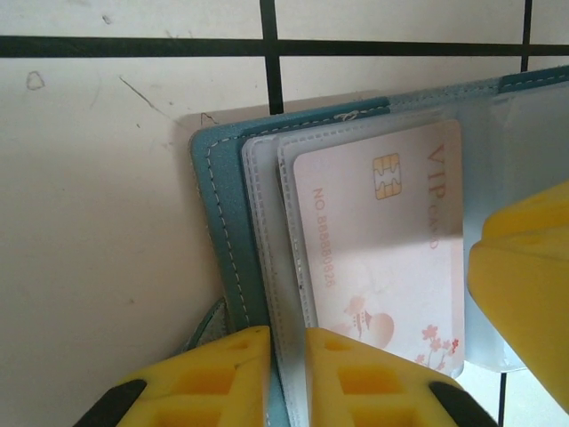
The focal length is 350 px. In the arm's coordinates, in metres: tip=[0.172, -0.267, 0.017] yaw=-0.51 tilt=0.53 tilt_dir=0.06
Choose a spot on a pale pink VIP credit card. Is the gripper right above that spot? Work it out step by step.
Pale pink VIP credit card: at (380, 199)
Going straight down, the gripper lands at: (286, 341)
Gap right in the picture ≈ 0.026 m
Gap up in the picture ≈ 0.037 m
Picture right, in the arm's axes = (cos(yaw), sin(yaw)) = (cos(-0.51), sin(-0.51)) = (0.873, -0.488)
Picture up, in the arm's axes = (-sin(yaw), cos(yaw)) = (0.488, 0.873)
Move = gap right · picture right + gap up · picture up = 0.026 · (0.873, -0.488) + 0.037 · (0.488, 0.873) = (0.041, 0.020) m
New position = tip + move = (0.172, -0.267) + (0.041, 0.020) = (0.213, -0.247) m
Distance to move = √(0.041² + 0.020²) = 0.046 m
Lined up (within 0.02 m)? 0.046 ≥ 0.02, so no
